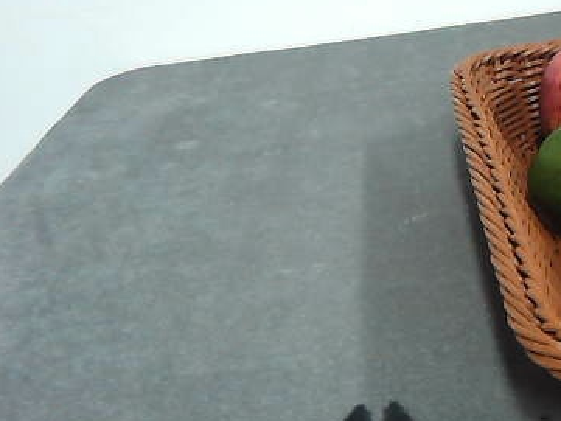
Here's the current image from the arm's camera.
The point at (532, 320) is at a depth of 21 centimetres.
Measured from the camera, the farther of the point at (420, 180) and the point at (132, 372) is the point at (420, 180).
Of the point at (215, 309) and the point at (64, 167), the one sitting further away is the point at (64, 167).
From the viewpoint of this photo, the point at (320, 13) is 70 centimetres away.
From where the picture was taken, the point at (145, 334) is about 35 centimetres away.
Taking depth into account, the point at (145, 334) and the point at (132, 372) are 3 centimetres apart.
